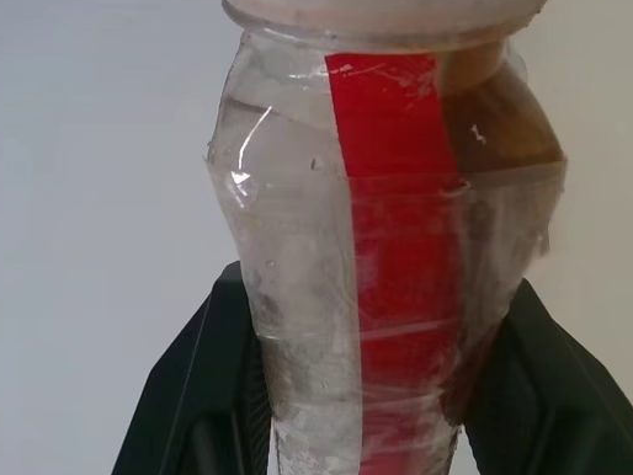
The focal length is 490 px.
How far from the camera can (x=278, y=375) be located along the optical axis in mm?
73

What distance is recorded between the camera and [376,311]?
0.06 meters

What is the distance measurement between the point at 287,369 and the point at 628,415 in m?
0.05

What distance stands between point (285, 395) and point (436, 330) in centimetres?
2.6

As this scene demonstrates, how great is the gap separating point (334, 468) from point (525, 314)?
40 millimetres

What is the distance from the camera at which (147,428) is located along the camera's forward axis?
6.1 cm

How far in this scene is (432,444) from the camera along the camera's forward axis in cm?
7.8

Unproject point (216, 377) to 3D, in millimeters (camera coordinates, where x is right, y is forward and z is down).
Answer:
(-13, 63, 18)

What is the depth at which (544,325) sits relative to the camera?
0.225 ft

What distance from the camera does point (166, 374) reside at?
6.6 centimetres

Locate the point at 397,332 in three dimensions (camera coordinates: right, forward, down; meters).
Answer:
(0.011, 0.064, 0.012)

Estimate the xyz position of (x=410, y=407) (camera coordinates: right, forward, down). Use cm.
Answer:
(1.4, 7.1, 2.5)

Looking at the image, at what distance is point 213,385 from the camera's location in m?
0.06

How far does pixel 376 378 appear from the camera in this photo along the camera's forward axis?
0.07m

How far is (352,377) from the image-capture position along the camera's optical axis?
0.07 metres

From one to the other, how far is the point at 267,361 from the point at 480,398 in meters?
0.03

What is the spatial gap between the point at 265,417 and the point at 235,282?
22 millimetres
